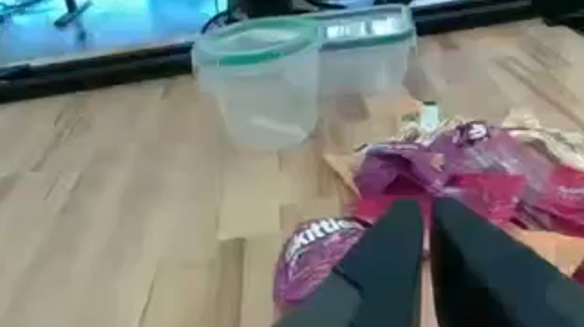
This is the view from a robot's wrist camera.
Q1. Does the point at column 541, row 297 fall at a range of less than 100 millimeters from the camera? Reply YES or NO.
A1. YES

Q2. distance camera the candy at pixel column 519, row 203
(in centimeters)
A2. Its depth is about 31.2 centimeters.

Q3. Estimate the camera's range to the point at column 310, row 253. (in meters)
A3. Close to 0.328 meters.

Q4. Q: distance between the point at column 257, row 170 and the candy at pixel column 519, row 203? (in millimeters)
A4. roughly 207 millimeters

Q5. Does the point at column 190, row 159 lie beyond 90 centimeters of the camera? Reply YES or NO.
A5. NO

